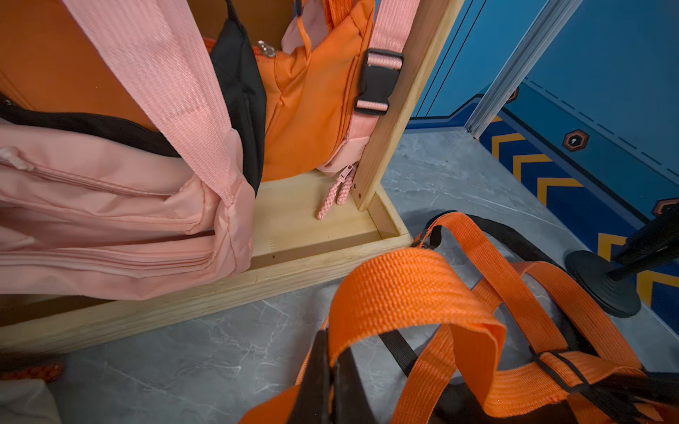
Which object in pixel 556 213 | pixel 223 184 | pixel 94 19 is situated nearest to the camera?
pixel 94 19

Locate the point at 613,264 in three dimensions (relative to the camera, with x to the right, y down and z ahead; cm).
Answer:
(52.3, 9.8, 44.0)

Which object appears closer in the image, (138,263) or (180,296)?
(138,263)

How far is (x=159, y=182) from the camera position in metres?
0.21

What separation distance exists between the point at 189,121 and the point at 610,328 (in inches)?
21.36

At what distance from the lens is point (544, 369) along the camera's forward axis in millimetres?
268

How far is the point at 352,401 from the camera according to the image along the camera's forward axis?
0.06 m

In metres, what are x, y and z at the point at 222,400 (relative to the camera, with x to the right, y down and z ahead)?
(-0.108, 0.177, 0.233)

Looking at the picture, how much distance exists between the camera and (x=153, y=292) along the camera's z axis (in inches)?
7.25

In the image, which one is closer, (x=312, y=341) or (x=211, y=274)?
(x=211, y=274)

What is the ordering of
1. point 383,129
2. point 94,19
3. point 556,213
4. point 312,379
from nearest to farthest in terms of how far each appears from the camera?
point 312,379 < point 94,19 < point 383,129 < point 556,213

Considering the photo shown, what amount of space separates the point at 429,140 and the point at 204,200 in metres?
0.58

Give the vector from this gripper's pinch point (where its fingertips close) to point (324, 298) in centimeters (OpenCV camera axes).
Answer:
(-1.1, 6.2, 21.8)

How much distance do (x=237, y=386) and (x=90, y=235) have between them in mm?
186

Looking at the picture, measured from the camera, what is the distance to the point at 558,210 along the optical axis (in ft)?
1.94

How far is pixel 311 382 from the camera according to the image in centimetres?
6.7

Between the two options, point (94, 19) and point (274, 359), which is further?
point (274, 359)

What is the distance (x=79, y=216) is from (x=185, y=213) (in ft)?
0.24

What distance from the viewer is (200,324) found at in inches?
10.51

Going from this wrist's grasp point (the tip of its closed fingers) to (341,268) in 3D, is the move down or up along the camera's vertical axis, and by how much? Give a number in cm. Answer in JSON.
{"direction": "down", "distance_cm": 2.4}

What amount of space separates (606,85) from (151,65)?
0.78m

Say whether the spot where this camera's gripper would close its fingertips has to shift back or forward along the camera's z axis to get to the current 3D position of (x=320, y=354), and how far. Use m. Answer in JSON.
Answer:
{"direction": "back", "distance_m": 0.017}

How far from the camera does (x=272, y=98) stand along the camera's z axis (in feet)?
0.69

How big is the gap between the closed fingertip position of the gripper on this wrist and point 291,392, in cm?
6.6

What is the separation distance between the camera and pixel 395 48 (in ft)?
0.81

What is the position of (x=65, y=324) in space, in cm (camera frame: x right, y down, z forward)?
(-22.7, 9.4, 20.2)

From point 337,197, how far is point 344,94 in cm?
17.2
